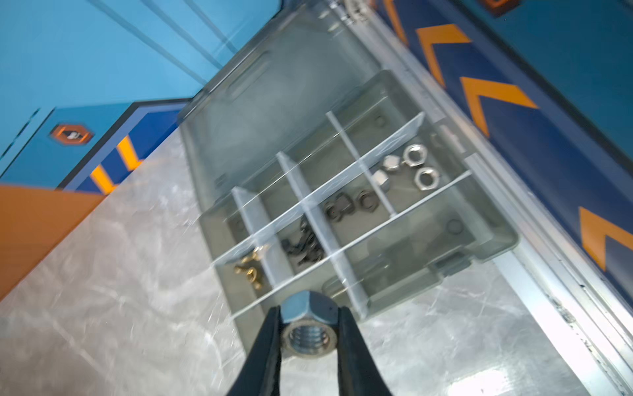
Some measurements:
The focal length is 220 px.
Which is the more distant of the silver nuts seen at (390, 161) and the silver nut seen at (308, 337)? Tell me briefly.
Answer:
My answer is the silver nuts.
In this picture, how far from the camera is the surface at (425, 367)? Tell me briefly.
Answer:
235mm or so.
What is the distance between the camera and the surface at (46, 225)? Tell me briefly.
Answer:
The camera is 456mm from the surface at (46, 225).
